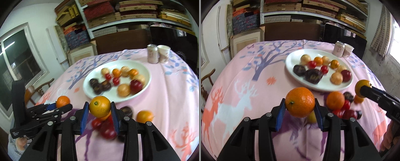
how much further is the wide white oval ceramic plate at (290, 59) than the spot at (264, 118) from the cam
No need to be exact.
21 cm
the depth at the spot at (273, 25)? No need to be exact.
82 cm
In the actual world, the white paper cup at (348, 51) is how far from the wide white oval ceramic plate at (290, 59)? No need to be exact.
36 cm
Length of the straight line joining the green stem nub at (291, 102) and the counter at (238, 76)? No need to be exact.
25 cm
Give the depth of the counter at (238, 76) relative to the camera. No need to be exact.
22 cm
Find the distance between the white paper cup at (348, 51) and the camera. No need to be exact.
37 cm
